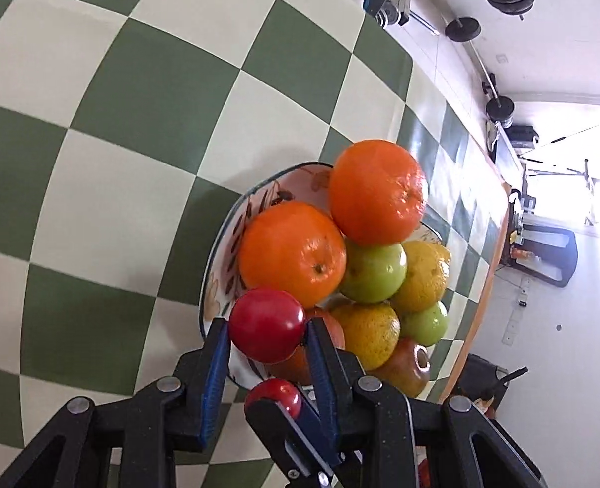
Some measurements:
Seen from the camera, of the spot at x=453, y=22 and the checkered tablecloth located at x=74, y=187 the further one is the spot at x=453, y=22.
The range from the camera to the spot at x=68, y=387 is 13.3 cm.
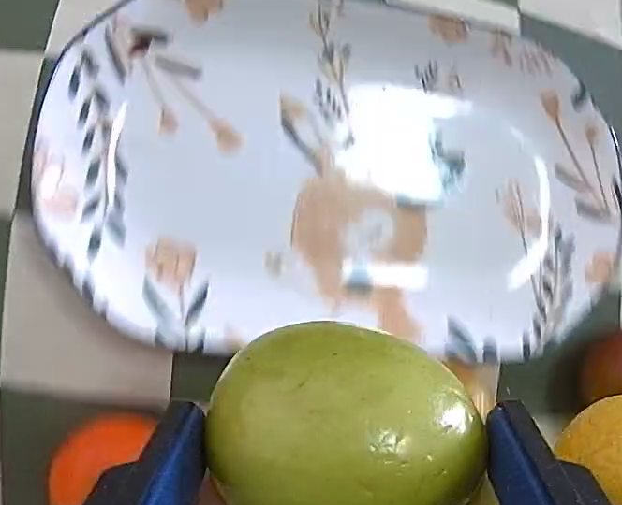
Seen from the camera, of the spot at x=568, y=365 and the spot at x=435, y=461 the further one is the spot at x=568, y=365.
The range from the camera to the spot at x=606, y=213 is 26.4 cm.
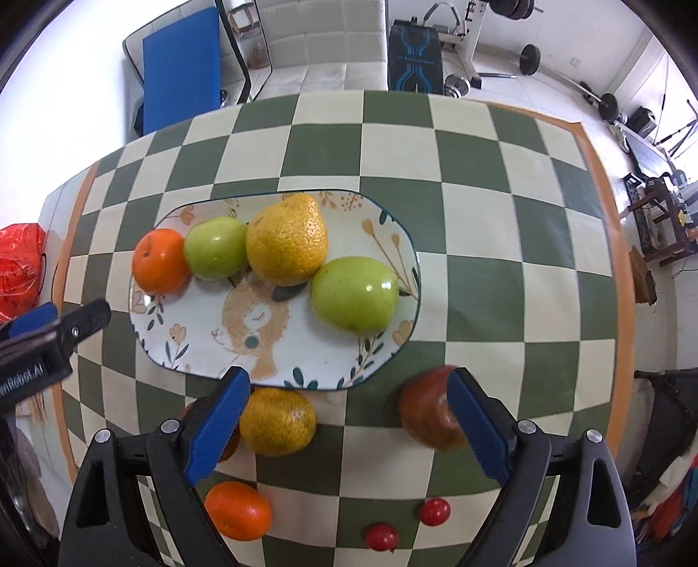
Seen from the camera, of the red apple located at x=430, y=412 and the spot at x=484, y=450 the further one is the red apple located at x=430, y=412.
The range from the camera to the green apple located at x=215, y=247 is 18.0 cm.
